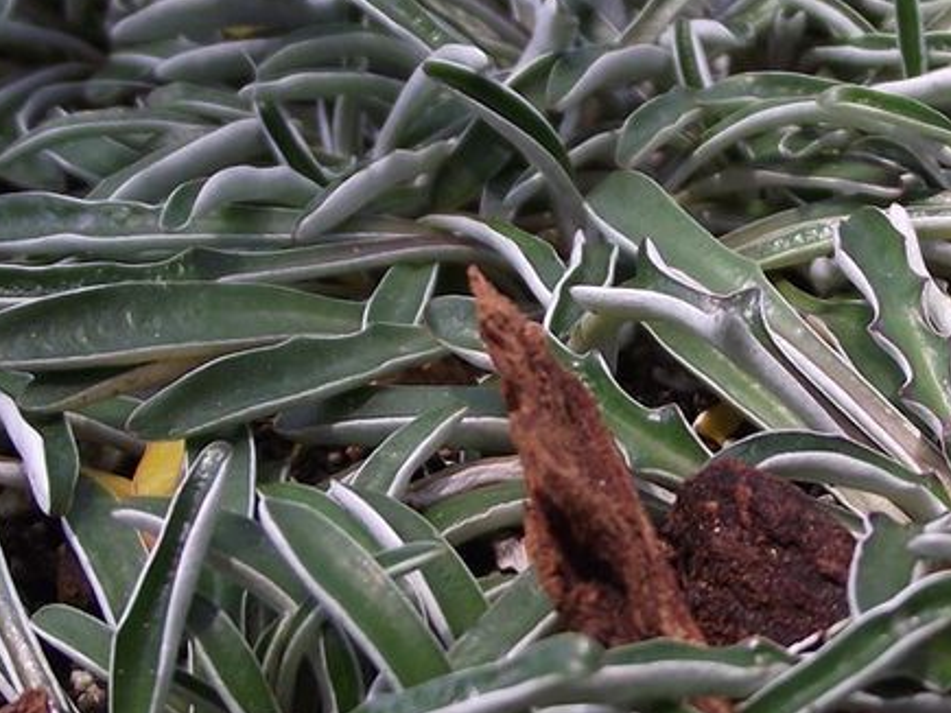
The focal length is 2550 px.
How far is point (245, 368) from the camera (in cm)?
25.7
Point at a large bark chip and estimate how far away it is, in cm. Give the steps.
Position in the image: (578, 493)
Edges: (482, 274), (641, 639)
Span in the image = √((641 − 482)² + (639 − 274)²) = 398 px
True span ≈ 3.5 cm
Distance from the camera = focal length × true span / span in the image = 2550 × 3.5 / 398 = 22.4 cm
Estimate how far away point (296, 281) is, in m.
0.276
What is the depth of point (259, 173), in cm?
27.9
